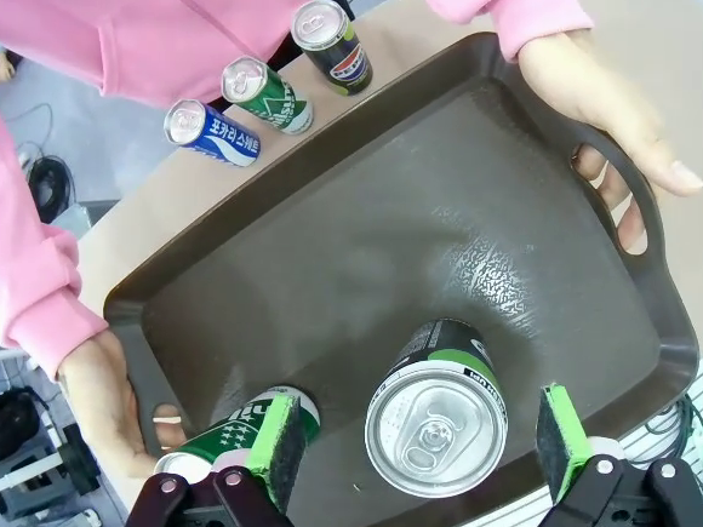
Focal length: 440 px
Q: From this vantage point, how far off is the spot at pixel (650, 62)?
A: 421 millimetres
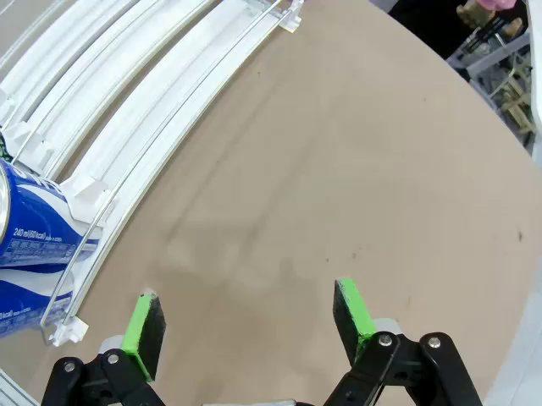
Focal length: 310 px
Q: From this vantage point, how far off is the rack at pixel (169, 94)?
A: 281 millimetres
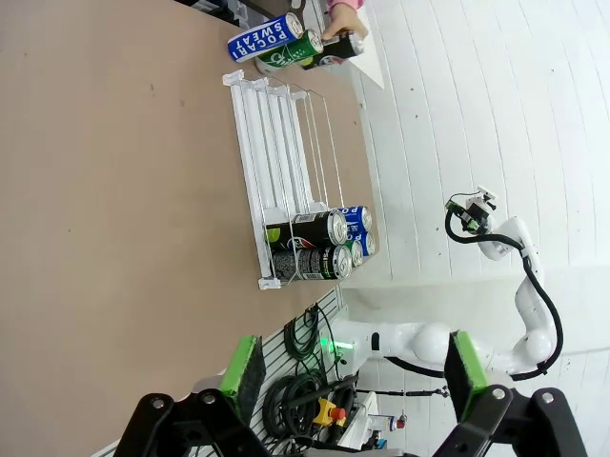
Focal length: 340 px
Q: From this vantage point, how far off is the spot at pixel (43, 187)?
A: 280 millimetres
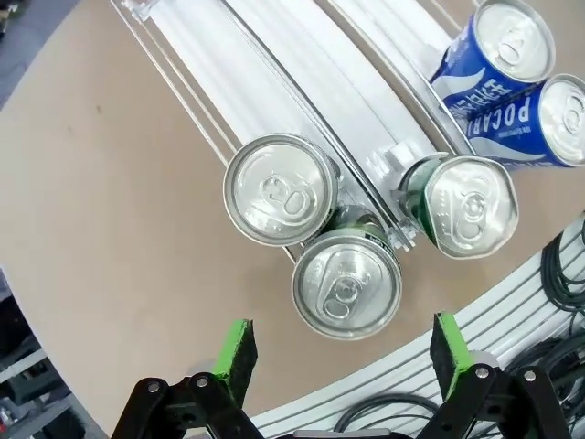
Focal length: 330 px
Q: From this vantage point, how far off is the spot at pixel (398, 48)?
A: 258 millimetres
